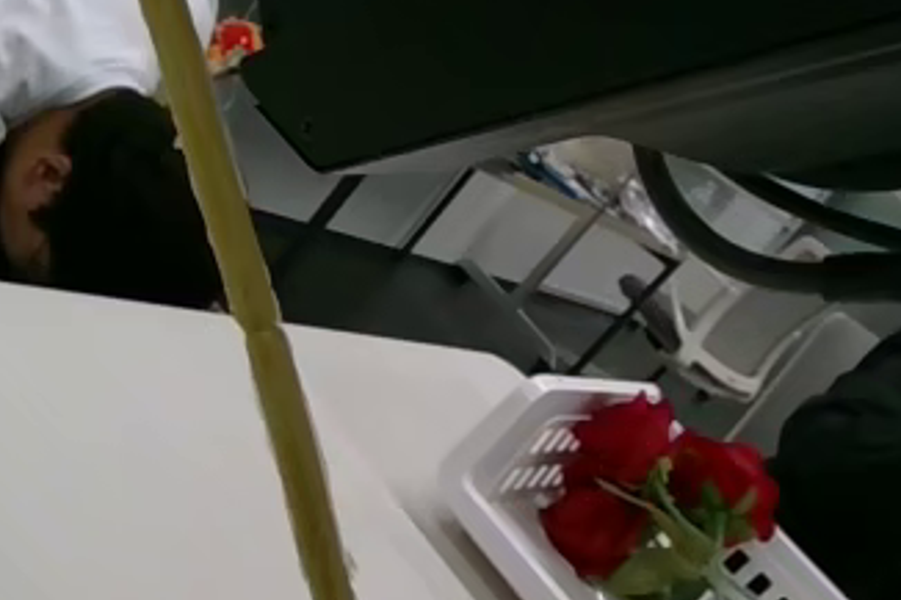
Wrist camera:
Edge to edge, how wide is the red flower at (595, 532)?
Answer: 6.2 cm
For the rose at (631, 438), is its width over 3.2 cm?
Answer: yep
If you measured straight from the rose at (631, 438) to the red flower at (595, 532) with a ruler, what would you get?
Answer: 7.3 cm
